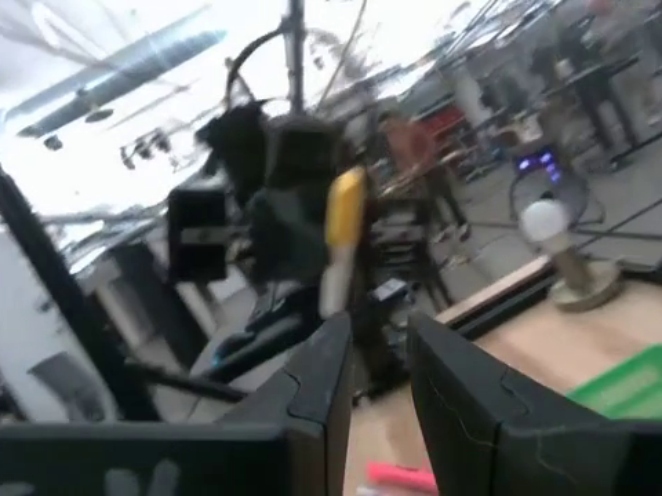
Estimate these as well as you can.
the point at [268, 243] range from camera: 0.29 metres
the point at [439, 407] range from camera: 0.08 metres
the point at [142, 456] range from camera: 0.04 metres
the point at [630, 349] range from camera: 0.48 metres
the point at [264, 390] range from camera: 0.07 metres
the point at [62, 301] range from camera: 0.66 metres
